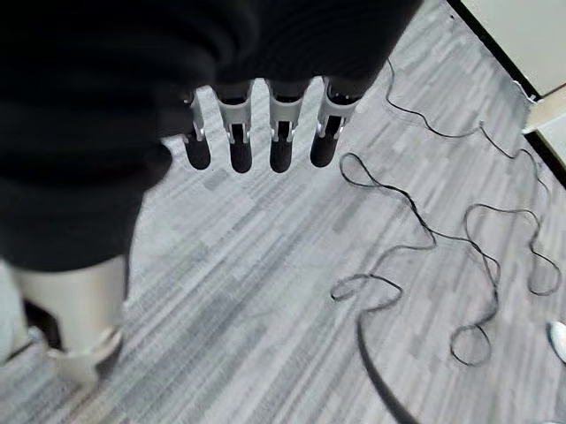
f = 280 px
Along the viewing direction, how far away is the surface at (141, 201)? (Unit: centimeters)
10.9
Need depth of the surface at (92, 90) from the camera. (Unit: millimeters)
71
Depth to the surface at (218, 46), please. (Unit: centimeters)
6.2
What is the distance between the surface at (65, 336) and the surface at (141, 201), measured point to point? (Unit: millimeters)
117
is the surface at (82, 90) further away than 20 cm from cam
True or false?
false
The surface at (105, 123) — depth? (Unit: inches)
3.0
